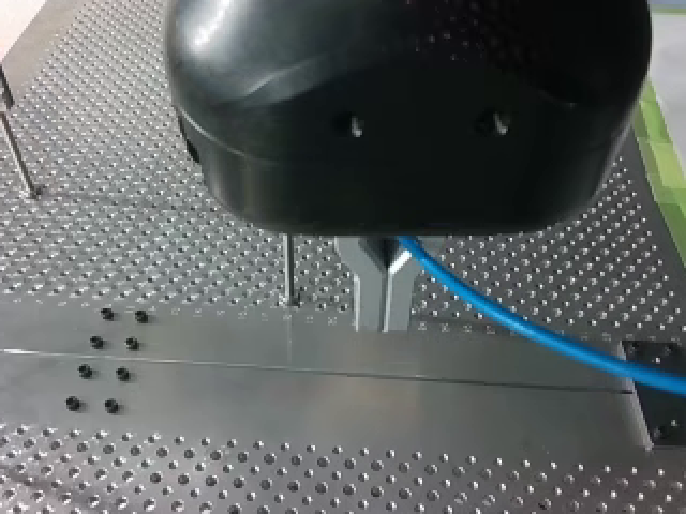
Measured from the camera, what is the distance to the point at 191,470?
0.472 m

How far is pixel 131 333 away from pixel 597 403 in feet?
1.280

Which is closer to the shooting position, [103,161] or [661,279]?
[661,279]

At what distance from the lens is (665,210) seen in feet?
2.284

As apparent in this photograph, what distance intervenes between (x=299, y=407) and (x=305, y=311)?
3.88 inches

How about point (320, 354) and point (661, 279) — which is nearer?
point (320, 354)

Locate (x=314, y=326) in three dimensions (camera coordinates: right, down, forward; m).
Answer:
(-0.025, 0.061, 0.570)

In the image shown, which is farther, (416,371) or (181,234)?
(181,234)

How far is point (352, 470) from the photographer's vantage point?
1.568 ft

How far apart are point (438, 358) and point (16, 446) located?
0.337 m

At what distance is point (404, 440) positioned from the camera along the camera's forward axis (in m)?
0.498

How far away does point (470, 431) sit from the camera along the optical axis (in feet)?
1.657

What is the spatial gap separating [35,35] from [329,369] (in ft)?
2.230

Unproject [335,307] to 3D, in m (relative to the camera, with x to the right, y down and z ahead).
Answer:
(-0.007, 0.046, 0.587)

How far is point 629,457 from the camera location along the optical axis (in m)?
0.495

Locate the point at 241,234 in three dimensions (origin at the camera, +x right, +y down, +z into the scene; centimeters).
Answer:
(-10.1, -2.2, 64.6)

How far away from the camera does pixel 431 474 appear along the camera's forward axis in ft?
1.572

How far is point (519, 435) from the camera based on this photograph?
1.654 ft

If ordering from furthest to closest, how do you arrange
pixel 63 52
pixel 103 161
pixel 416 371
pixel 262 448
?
pixel 63 52, pixel 103 161, pixel 416 371, pixel 262 448

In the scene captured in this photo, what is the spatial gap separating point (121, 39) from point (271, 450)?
65.8cm

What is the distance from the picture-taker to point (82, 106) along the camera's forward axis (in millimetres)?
789

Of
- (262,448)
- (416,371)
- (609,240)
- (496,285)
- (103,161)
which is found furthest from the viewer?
(103,161)

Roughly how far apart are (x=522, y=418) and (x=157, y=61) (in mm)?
649
